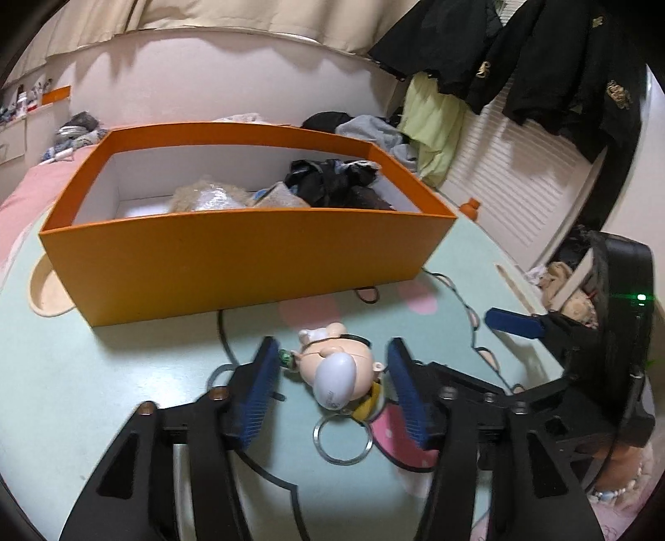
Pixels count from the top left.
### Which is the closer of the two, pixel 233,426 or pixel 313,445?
pixel 233,426

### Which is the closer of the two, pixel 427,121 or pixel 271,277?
pixel 271,277

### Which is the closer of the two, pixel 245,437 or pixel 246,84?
pixel 245,437

